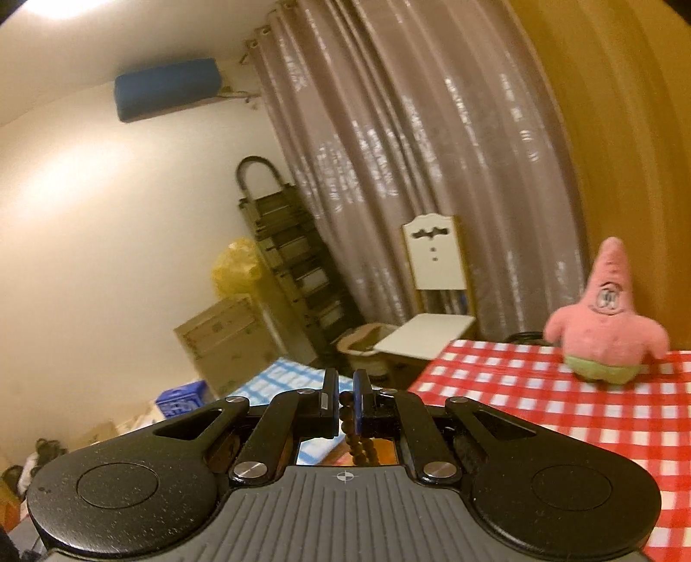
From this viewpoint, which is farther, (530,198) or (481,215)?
(481,215)

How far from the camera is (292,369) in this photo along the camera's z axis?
1573 millimetres

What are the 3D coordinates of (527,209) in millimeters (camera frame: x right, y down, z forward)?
(822, -403, 1250)

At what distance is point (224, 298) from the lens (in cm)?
191.3

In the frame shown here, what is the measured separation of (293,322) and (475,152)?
1529 millimetres

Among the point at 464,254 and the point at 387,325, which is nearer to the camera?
the point at 464,254

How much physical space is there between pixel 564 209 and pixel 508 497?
4.706 feet

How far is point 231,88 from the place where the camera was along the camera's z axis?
6.633ft

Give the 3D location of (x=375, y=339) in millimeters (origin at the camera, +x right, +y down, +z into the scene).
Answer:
(197, 260, 2065)

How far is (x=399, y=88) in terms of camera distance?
4.399 ft

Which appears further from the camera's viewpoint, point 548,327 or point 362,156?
point 362,156

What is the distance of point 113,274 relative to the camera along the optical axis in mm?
1589

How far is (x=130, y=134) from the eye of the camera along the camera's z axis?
1.595m

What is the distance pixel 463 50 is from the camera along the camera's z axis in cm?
105.5

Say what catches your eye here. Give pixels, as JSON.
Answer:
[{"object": "brown bead necklace", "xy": [359, 445]}]

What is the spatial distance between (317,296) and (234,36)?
212.7cm

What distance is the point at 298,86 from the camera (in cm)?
178.0

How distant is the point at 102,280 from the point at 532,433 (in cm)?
211.4
